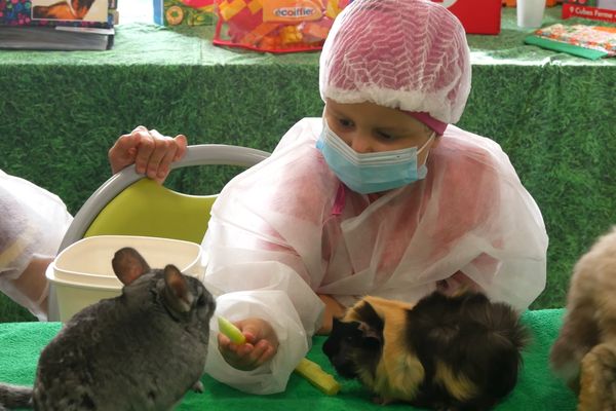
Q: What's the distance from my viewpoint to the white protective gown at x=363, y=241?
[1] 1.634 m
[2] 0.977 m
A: 1
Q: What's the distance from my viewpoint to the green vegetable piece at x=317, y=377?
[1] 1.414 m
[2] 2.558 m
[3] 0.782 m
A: 1
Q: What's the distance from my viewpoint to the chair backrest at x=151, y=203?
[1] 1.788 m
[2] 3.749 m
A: 1
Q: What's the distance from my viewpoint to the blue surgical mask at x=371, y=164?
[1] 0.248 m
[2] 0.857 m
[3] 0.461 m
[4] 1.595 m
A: 4
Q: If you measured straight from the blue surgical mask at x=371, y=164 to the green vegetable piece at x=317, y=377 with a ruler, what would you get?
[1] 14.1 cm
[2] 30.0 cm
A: 2
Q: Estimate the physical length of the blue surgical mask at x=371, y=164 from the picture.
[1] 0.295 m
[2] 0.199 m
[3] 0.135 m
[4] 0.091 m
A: 3
